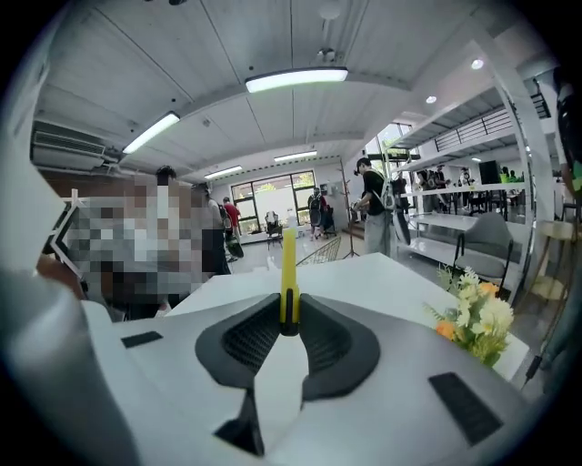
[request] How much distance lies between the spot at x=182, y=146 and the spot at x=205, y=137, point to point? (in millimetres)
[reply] Approx. 589 millimetres
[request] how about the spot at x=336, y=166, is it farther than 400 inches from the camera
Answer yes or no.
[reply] No
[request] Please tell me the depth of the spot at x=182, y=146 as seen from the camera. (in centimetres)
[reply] Approx. 228.2 centimetres
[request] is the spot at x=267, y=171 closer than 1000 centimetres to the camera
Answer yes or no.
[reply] Yes
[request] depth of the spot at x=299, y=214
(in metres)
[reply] Approx. 5.155 metres
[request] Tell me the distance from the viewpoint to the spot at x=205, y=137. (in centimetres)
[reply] Approx. 231.8 centimetres
